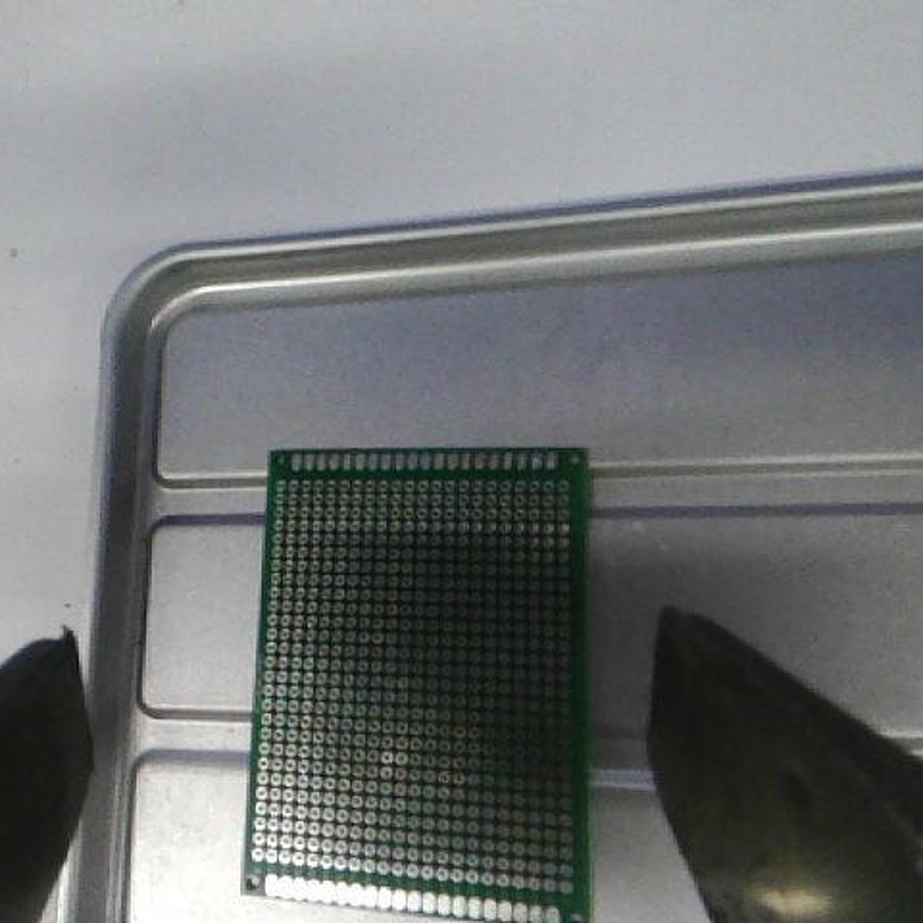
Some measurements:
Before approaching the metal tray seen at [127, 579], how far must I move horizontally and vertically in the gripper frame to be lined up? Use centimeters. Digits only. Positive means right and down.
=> [-4.8, 2.3]
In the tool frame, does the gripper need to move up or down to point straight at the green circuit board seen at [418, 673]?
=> down
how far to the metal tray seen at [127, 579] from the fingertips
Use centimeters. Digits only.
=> 8.8
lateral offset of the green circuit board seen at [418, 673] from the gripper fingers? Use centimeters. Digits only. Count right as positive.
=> 0.9
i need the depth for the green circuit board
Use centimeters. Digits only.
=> 17.3
